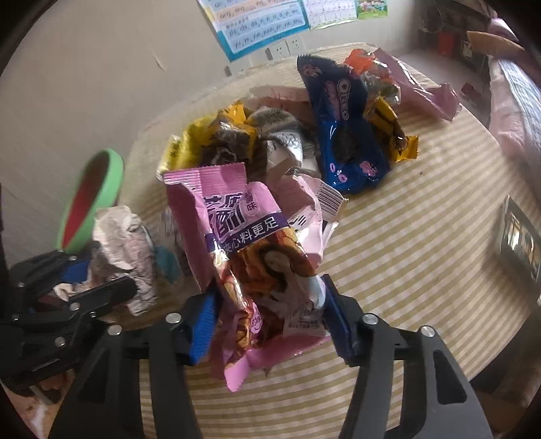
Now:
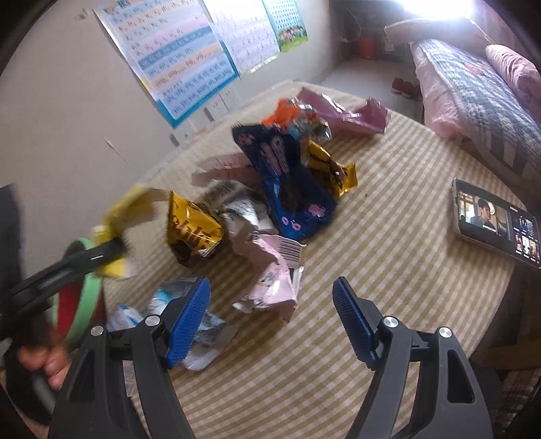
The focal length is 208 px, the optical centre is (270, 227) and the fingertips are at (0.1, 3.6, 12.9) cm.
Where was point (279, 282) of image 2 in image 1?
[309, 231]
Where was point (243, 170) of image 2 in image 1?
[299, 106]
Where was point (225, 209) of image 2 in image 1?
[269, 137]
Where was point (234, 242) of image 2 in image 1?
[270, 173]
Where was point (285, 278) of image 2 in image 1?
[315, 228]
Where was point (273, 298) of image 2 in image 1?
[299, 246]
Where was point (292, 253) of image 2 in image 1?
[331, 204]
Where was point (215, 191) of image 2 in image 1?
[263, 118]
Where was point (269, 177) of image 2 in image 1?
[327, 117]
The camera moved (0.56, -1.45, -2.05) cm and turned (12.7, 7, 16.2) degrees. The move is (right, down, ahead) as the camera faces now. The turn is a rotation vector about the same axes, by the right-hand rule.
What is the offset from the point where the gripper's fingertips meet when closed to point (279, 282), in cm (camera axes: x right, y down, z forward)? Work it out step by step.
In image 1: (309, 231)
Lens distortion: too large to triangulate
Depth ≈ 14.3 cm
Right of the camera = (x − centre x) × depth ÷ focal length = (279 − 270) × 14.3 ÷ 208 = 0.6 cm
Down from the camera = (y − centre y) × depth ÷ focal length = (282 − 227) × 14.3 ÷ 208 = 3.8 cm
From the fingertips = (right, down, depth) − fingertips = (0.6, 3.8, 14.3) − (0.1, 3.6, 12.9) = (0.5, 0.2, 1.4) cm
If I closed now, would that point be between the fingertips? maybe
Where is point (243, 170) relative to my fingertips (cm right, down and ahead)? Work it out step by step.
In image 1: (299, 106)
Lens distortion: too large to triangulate
Depth ≈ 21.4 cm
Right of the camera = (x − centre x) × depth ÷ focal length = (243 − 270) × 21.4 ÷ 208 = -2.8 cm
Down from the camera = (y − centre y) × depth ÷ focal length = (170 − 227) × 21.4 ÷ 208 = -5.9 cm
From the fingertips = (right, down, depth) − fingertips = (-2.8, -5.9, 21.4) − (0.1, 3.6, 12.9) = (-2.9, -9.5, 8.5) cm
If I closed now, would that point be between the fingertips? no
